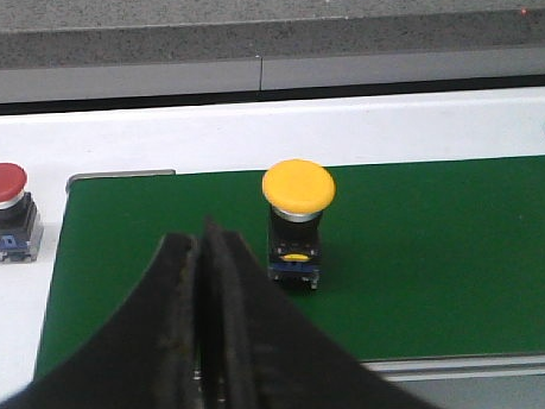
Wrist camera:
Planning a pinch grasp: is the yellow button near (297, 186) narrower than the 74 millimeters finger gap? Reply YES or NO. YES
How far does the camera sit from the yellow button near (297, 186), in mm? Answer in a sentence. From where the picture was taken, the yellow button near (297, 186) is about 317 millimeters away.
